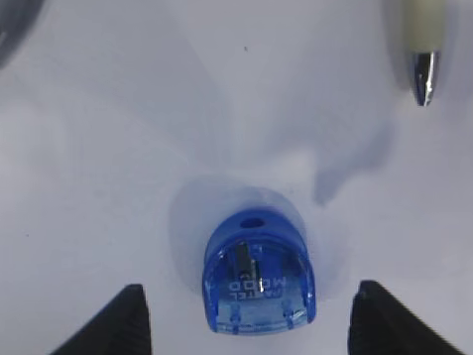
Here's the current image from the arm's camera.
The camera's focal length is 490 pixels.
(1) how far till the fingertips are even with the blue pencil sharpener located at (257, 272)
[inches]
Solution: 1.1 in.
